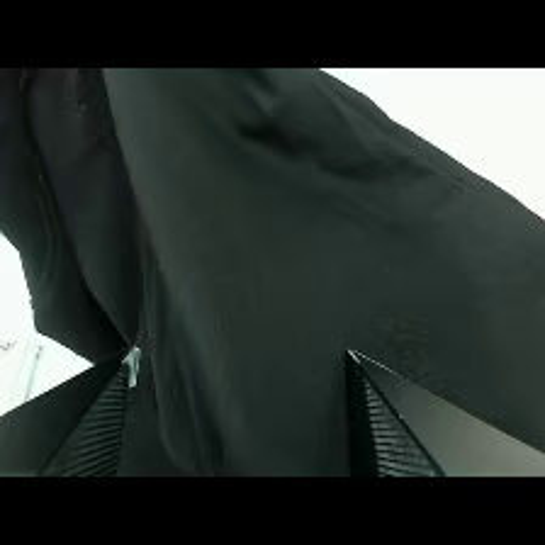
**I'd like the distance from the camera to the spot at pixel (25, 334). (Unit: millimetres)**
519 mm

